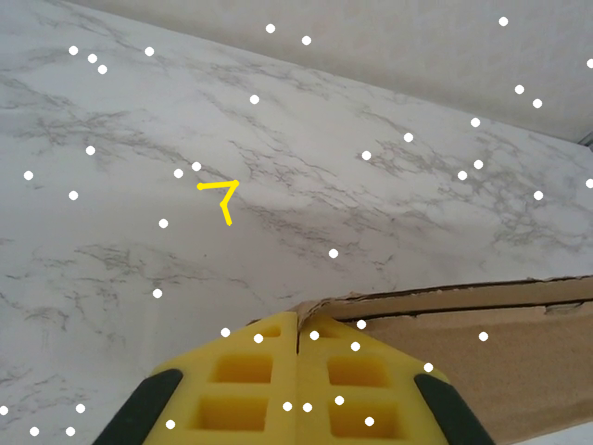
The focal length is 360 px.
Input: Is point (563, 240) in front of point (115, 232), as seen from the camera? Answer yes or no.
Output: no
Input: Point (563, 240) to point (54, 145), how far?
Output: 0.618 meters
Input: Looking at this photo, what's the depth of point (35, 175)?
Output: 0.292 meters
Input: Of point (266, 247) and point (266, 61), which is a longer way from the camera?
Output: point (266, 61)
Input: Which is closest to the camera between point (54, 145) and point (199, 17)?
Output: point (54, 145)
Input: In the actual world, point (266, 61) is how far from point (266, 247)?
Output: 0.296 meters
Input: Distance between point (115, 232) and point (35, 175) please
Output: 0.082 meters
